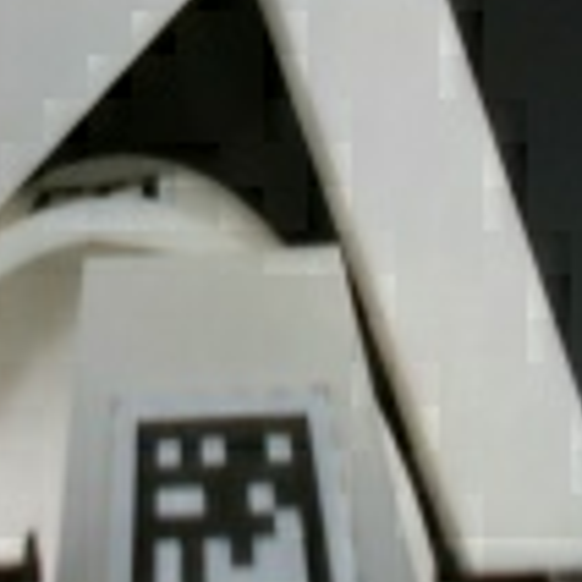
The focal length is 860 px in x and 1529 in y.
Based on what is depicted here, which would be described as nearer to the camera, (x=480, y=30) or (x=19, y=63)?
(x=19, y=63)

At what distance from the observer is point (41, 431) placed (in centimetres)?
13.9

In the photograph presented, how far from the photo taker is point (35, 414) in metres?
0.138

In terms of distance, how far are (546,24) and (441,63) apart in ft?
0.135

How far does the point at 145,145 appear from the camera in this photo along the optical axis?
5.71 inches

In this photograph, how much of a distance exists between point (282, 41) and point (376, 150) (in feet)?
0.052

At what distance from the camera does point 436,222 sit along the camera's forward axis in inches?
4.90

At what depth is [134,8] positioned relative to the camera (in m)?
0.114

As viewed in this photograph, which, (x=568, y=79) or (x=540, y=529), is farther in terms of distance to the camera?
(x=568, y=79)

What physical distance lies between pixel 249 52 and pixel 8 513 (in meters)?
0.059

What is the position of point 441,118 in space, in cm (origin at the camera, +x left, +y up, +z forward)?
(-2.1, 1.4, 12.3)

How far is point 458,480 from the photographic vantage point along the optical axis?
129mm

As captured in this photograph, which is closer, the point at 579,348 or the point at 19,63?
the point at 19,63

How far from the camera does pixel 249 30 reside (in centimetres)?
14.6

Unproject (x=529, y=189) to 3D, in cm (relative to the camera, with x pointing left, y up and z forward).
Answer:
(-4.1, 1.0, 15.8)

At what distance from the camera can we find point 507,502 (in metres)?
0.130

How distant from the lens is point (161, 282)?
101 mm

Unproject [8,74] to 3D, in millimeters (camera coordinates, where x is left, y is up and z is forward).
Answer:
(38, 16, 112)

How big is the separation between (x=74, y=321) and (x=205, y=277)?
4.2 cm

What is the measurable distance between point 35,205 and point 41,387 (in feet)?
0.078

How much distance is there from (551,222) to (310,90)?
58 mm
